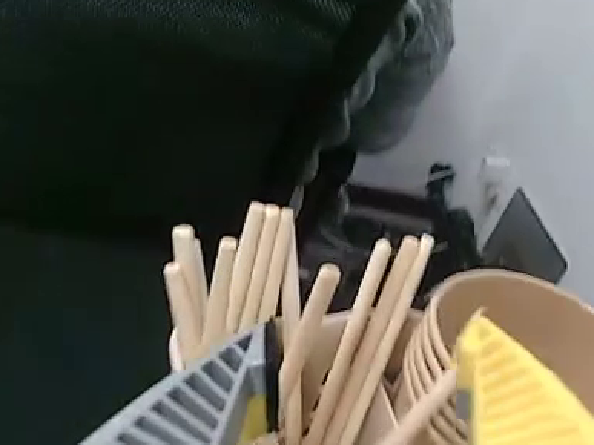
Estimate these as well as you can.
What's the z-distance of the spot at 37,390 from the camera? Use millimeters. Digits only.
369

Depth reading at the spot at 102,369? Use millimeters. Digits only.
390

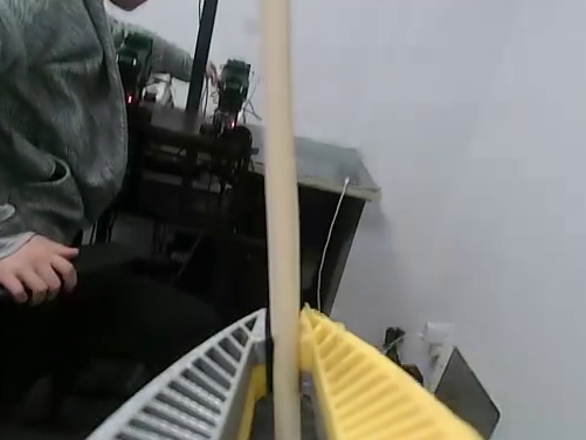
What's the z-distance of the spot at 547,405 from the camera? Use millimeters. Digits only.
963

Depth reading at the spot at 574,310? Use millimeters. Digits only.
940

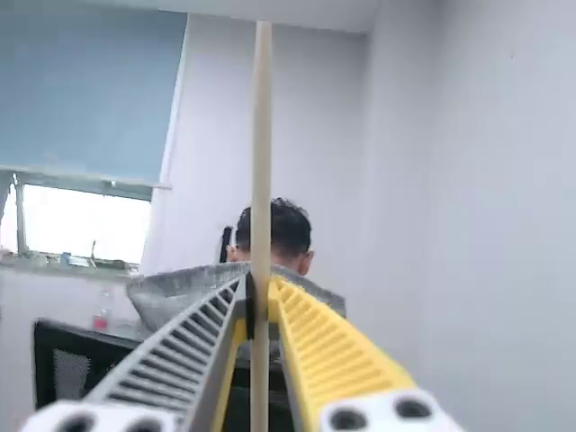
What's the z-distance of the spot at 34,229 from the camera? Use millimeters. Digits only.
2118

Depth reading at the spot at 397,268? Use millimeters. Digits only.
1583

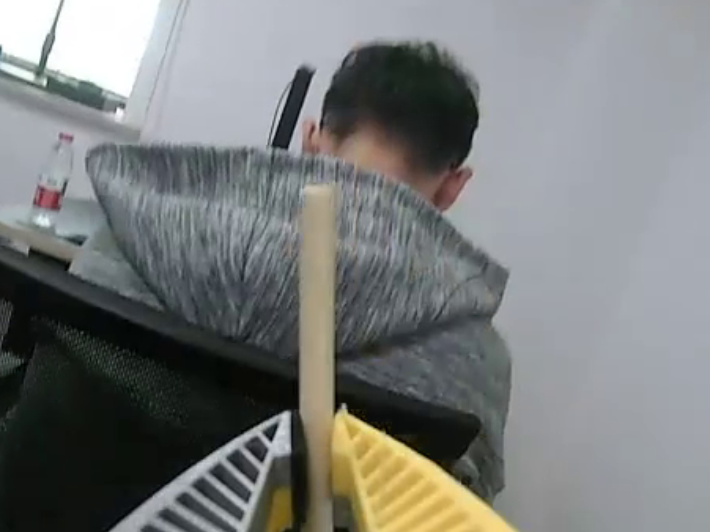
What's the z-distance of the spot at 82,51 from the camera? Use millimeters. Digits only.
2107

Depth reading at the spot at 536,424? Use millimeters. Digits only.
1485

